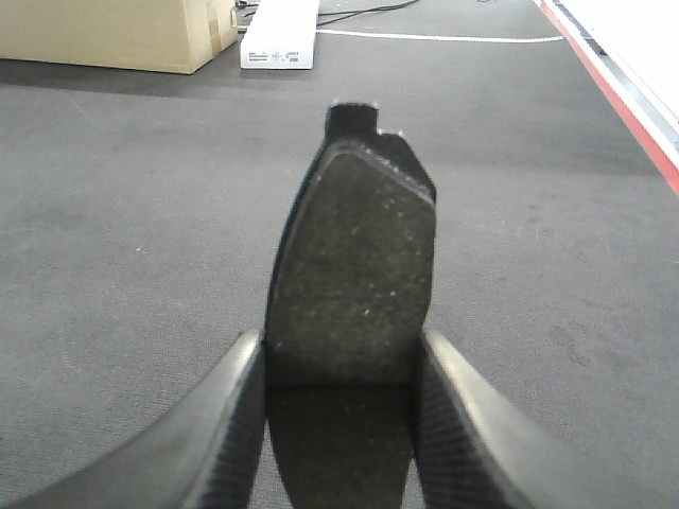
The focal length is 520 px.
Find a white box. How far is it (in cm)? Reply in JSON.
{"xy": [281, 36], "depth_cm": 104.3}
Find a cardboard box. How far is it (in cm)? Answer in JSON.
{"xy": [118, 32], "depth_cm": 96.9}
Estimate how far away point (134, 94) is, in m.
0.908
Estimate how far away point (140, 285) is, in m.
0.505
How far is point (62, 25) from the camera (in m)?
0.981
